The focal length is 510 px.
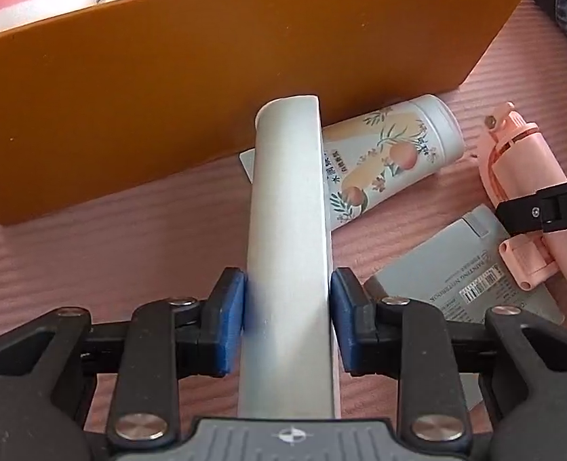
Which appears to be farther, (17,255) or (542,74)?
(542,74)

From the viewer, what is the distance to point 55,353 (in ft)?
0.268

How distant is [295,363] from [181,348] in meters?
0.036

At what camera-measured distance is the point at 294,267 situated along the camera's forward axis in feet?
0.453

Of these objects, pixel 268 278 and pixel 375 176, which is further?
pixel 375 176

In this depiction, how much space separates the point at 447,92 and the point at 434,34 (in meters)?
0.080

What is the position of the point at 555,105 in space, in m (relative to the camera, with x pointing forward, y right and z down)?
(0.324, 0.196, -0.086)

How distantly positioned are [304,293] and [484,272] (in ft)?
0.502

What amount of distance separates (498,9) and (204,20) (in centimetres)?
16.8

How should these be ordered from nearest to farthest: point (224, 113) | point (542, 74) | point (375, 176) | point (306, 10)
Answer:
1. point (306, 10)
2. point (224, 113)
3. point (375, 176)
4. point (542, 74)

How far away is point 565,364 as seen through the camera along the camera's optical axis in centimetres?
8.2

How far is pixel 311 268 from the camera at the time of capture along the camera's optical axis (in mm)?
139

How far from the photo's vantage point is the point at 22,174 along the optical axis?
19.4 centimetres

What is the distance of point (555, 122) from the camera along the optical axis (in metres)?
0.316

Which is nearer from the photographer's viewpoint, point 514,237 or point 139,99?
point 139,99

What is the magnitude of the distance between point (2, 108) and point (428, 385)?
0.517ft

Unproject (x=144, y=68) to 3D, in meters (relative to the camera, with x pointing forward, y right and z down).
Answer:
(0.170, -0.049, -0.056)

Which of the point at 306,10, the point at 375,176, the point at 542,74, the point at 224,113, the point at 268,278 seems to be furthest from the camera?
the point at 542,74

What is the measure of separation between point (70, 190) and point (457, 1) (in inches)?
7.96

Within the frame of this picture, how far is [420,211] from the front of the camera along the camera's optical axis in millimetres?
268

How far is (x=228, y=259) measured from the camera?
24.1 cm

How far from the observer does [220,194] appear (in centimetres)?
25.3

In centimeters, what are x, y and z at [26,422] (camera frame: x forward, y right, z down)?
(6.3, -3.6, 2.8)
